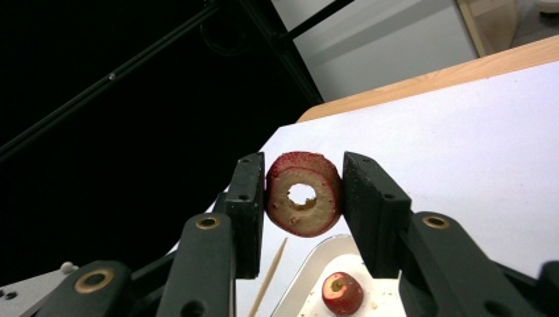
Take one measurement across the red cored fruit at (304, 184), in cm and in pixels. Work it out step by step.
True span ≈ 2.7 cm
Endpoints: (304, 152), (304, 235)
Apparent span = 235 - 152 = 83 px
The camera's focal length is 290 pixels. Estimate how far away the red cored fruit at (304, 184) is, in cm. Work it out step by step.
Depth = focal length · true span / apparent span = 290 · 2.7 / 83 = 9.4 cm
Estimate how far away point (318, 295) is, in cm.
23.7
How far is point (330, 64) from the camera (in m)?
1.743
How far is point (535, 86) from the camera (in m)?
0.266
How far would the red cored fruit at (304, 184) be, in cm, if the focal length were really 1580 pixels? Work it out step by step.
Depth = focal length · true span / apparent span = 1580 · 2.7 / 83 = 51.4 cm
